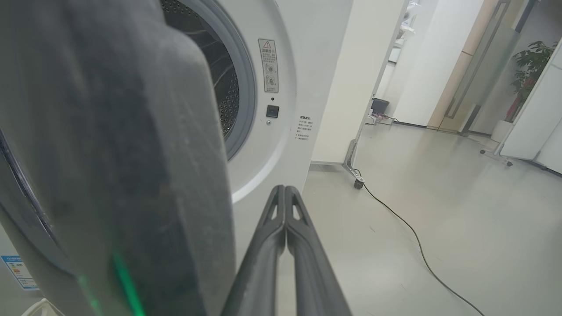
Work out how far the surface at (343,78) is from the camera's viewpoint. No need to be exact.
40 in
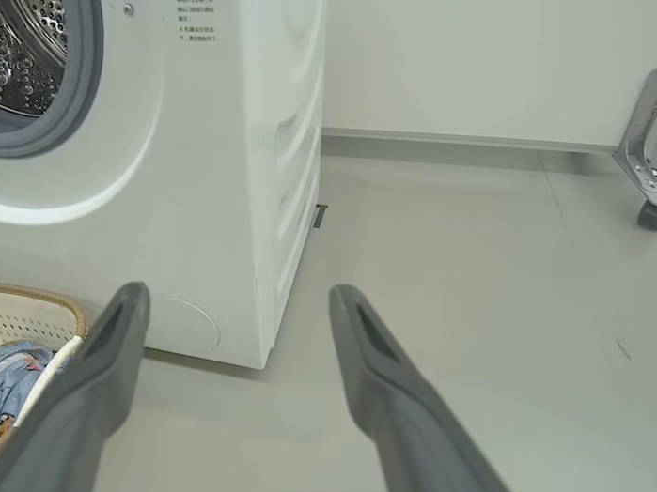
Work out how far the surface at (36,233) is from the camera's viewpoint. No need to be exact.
19 in
